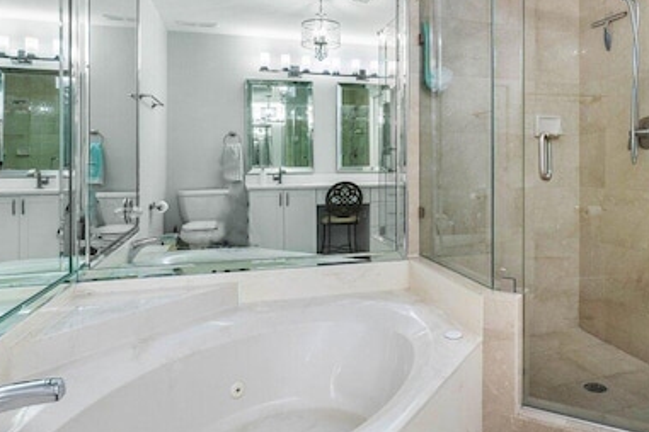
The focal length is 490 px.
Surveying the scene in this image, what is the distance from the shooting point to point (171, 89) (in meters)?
2.31

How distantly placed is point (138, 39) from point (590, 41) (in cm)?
212

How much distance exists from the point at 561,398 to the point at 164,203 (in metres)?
1.85

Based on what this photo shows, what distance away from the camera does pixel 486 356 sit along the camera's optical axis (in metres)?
1.82

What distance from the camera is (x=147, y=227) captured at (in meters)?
2.35

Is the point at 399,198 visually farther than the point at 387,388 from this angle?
Yes

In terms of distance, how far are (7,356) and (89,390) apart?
24 centimetres

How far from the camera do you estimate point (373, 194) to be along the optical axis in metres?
2.50

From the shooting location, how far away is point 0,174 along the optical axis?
162 centimetres

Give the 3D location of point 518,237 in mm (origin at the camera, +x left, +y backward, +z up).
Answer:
(-897, -2160, -98)

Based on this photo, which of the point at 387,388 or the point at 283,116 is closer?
the point at 387,388

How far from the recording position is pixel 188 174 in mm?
2364

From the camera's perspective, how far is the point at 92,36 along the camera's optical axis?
7.02 ft

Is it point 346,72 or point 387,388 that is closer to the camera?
point 387,388

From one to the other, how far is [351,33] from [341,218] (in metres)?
0.93

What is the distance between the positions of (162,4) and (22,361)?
4.95 ft

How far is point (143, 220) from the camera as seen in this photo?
2348 mm

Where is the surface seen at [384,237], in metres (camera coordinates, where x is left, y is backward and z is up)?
(-0.32, -2.53, -0.11)

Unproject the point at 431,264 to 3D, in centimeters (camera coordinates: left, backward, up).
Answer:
(-54, -241, -24)

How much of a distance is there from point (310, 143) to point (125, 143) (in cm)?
80

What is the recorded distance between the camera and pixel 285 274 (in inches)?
95.2
